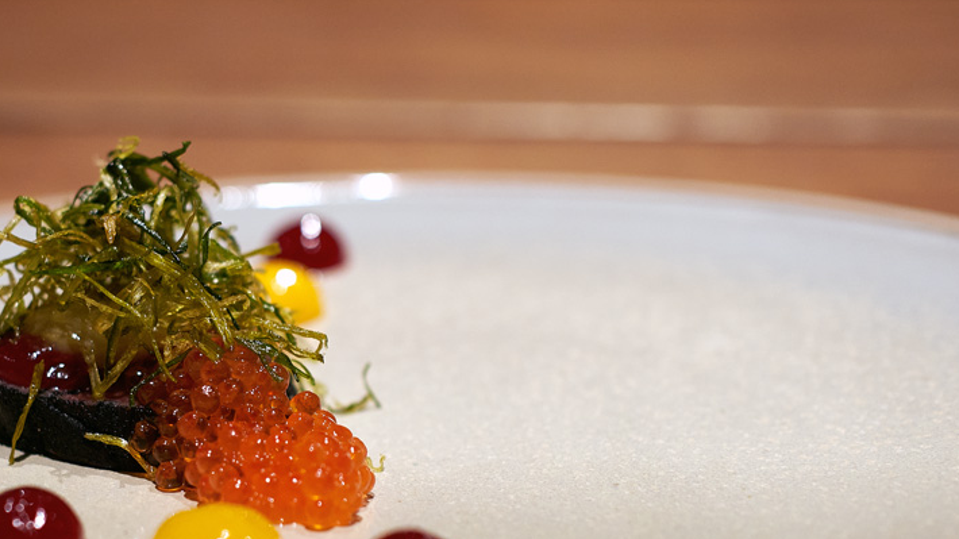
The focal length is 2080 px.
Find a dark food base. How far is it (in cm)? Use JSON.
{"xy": [54, 422], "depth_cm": 28.3}
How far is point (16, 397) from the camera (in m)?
0.28
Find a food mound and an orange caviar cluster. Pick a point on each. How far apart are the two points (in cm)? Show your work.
Food mound: at (154, 349), depth ≈ 29.0 cm
Orange caviar cluster: at (251, 442), depth ≈ 26.4 cm
Gap in the image plane ≈ 1.8 cm
Depth gap = 29.0 - 26.4 = 2.6 cm
Distance = √(gap in the image plane² + depth gap²) = √(1.8² + 2.6²) = 3.2 cm
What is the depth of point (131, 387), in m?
0.29
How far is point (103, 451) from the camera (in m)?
0.28
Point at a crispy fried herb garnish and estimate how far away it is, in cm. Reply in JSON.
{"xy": [131, 276], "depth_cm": 29.6}
